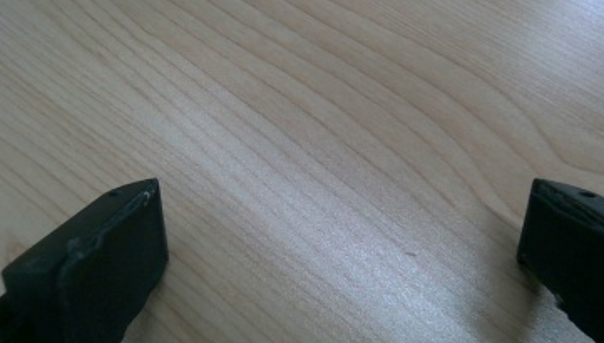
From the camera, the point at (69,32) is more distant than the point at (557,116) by 0.021 metres.
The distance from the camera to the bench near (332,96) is 0.119 metres.
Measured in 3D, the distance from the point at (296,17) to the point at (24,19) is 0.104 metres.
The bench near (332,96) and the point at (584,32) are 0.098 metres apart.
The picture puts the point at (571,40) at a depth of 0.129 metres.
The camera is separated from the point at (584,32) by 0.130 metres.
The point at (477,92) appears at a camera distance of 0.119 metres.
